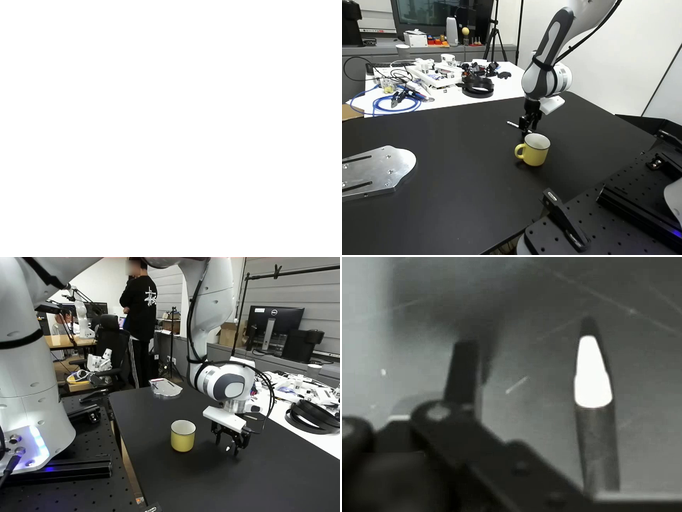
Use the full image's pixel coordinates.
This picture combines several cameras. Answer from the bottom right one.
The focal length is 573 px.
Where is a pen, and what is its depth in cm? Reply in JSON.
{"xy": [596, 425], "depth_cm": 17.5}
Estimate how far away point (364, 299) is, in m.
0.165
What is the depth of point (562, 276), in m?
0.162
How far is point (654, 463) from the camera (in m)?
0.179
